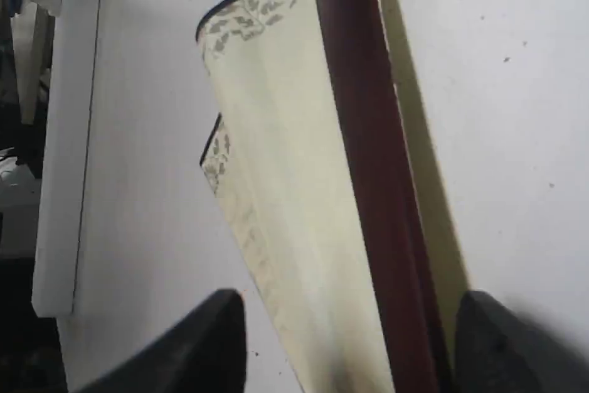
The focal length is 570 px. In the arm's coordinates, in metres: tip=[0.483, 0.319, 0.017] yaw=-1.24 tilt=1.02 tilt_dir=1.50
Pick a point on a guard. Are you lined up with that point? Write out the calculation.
Guard: at (369, 157)
Spot straight below the gripper: (417, 322)
Error right in the image: about -0.017 m
Error up in the image: about 0.037 m
Image right, in the arm's axes = (cos(yaw), sin(yaw)) = (cos(-1.24), sin(-1.24)) = (0.325, -0.946)
Image up, in the arm's axes = (-sin(yaw), cos(yaw)) = (0.946, 0.325)
Move = error right * image right + error up * image up = -0.017 * (0.325, -0.946) + 0.037 * (0.946, 0.325) = (0.029, 0.028) m
Target = tip + move = (0.483, 0.319) + (0.029, 0.028) = (0.512, 0.347) m
Length of the move = sqrt(0.029^2 + 0.028^2) = 0.040 m
Lined up (within 0.02 m)? 0.040 >= 0.02, so no
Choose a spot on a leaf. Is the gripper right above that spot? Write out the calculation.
Leaf: at (294, 188)
Spot straight below the gripper: (417, 322)
Error right in the image: about -0.065 m
Error up in the image: about 0.031 m
Image right, in the arm's axes = (cos(yaw), sin(yaw)) = (cos(-1.24), sin(-1.24)) = (0.325, -0.946)
Image up, in the arm's axes = (-sin(yaw), cos(yaw)) = (0.946, 0.325)
Move = error right * image right + error up * image up = -0.065 * (0.325, -0.946) + 0.031 * (0.946, 0.325) = (0.008, 0.072) m
Target = tip + move = (0.483, 0.319) + (0.008, 0.072) = (0.491, 0.391) m
Length of the move = sqrt(0.008^2 + 0.072^2) = 0.072 m
Lined up (within 0.02 m)? 0.072 >= 0.02, so no
